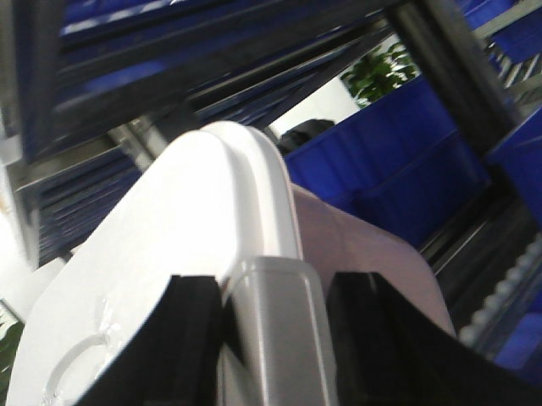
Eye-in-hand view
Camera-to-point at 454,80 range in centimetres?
about 86.1 cm
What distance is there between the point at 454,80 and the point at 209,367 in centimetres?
about 90.5 cm
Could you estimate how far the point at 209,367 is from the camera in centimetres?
about 8.5 cm
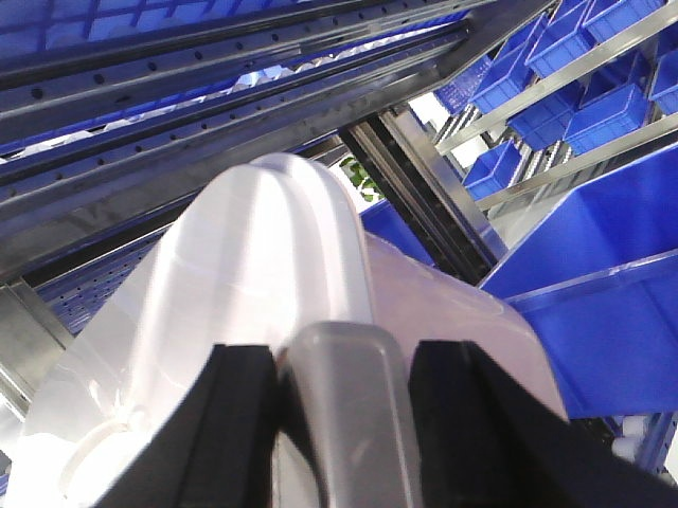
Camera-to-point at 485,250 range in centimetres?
about 90.3 cm
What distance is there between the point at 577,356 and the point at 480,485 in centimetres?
about 54.3 cm
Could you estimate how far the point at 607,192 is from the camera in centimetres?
about 82.2 cm
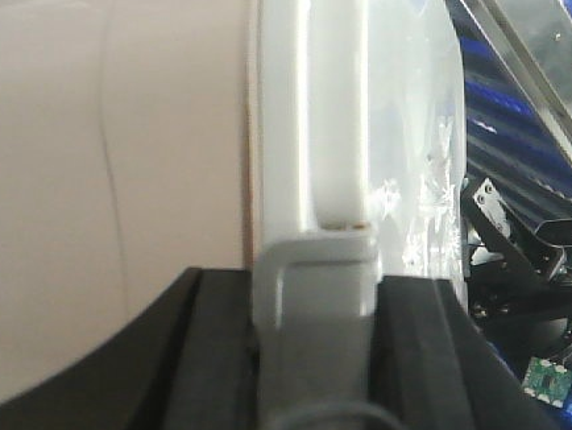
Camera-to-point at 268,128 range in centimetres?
about 10.5 cm
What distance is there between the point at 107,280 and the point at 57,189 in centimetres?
about 2.2 cm
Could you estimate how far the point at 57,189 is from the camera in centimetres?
about 13.9 cm
